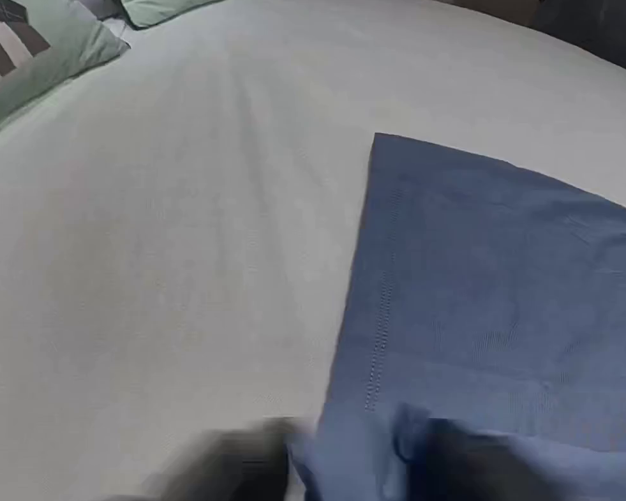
- the point at (274, 325)-the point at (486, 72) closer to camera: the point at (274, 325)
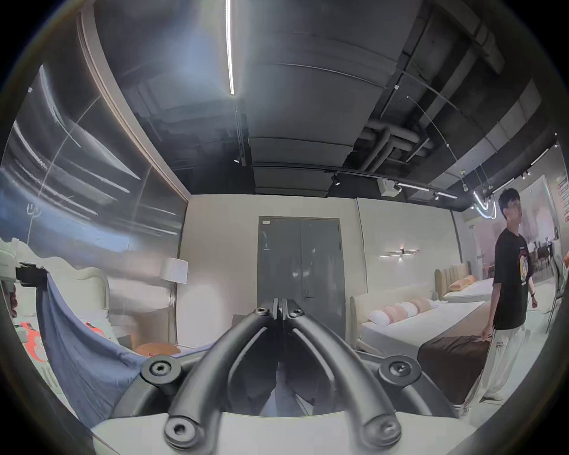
- the point at (359, 339)-the point at (201, 155) closer to camera: the point at (359, 339)
